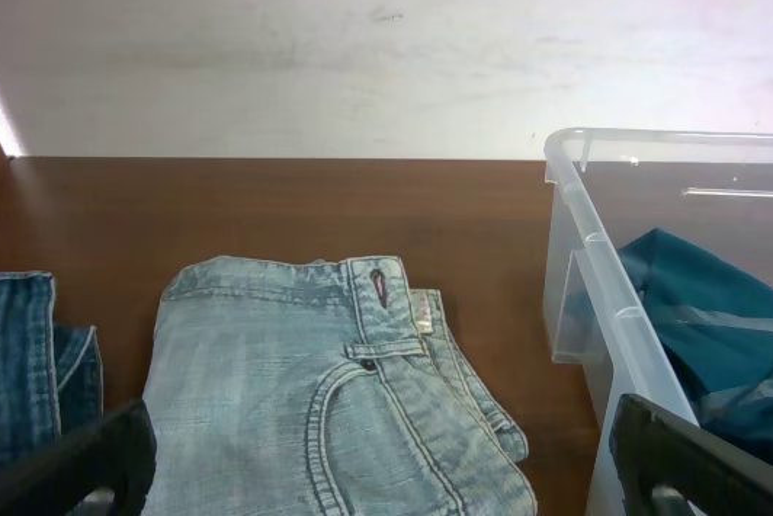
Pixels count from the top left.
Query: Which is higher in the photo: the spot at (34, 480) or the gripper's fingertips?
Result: In the photo, the gripper's fingertips appear higher than the spot at (34, 480).
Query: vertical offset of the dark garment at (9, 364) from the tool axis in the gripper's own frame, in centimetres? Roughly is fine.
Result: Go 10 centimetres down.
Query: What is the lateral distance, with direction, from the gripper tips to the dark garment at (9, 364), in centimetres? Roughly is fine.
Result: I'd say 21 centimetres left.
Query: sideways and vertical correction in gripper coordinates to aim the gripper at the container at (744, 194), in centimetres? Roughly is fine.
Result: The gripper should go 24 centimetres right and 3 centimetres down.
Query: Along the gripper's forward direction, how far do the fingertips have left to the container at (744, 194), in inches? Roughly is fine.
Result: About 9 inches.
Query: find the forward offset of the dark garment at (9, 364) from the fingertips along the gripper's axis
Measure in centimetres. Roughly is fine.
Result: Estimated 14 centimetres.
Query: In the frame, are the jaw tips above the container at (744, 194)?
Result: No.
